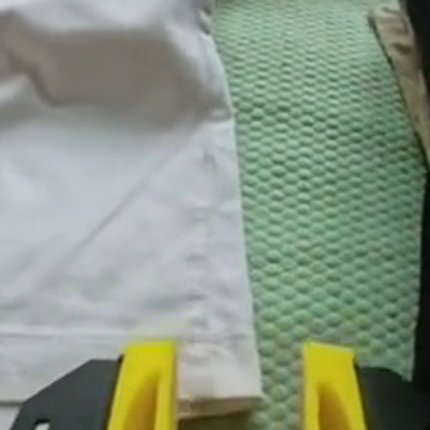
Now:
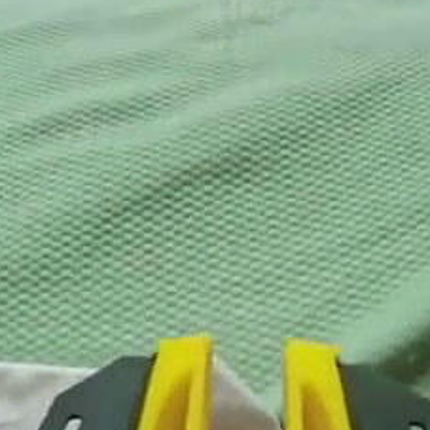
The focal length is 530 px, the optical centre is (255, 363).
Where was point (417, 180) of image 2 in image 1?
out of view
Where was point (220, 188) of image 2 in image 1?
out of view
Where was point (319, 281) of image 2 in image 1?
out of view
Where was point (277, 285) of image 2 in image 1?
out of view
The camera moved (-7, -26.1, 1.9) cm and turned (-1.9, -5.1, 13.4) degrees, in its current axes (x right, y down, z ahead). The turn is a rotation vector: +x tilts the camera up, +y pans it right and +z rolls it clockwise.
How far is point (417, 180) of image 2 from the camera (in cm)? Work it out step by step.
Same point in image 1: out of view, so can't triangulate
Estimated depth ≈ 30.2 cm
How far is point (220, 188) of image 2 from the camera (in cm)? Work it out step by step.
Same point in image 1: out of view, so can't triangulate
Estimated depth ≈ 29.9 cm
